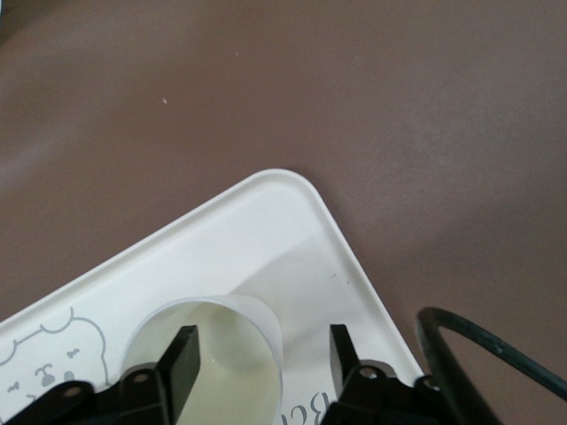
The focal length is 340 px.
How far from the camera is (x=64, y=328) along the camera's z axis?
252 millimetres

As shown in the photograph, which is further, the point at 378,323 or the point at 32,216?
the point at 32,216

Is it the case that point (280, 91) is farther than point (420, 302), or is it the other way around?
point (280, 91)

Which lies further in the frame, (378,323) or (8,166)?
(8,166)

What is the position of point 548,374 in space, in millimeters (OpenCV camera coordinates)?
(166, 102, 215)

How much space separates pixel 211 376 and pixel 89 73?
0.807 feet

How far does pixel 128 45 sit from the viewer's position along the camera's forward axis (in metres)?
0.27

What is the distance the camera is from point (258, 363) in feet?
0.74

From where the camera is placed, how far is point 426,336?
108mm

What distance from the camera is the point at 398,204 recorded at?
23.5cm

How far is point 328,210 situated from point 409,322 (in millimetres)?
93

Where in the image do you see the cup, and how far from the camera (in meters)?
[217,355], 0.225 meters

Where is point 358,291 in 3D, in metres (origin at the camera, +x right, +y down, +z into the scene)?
(0.049, 0.052, 0.229)

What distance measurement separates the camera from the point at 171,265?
24.6 centimetres

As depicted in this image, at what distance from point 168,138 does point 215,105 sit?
0.04 m

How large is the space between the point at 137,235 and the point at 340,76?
0.19 m

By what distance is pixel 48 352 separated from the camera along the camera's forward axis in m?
0.25

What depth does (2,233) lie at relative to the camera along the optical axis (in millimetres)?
264
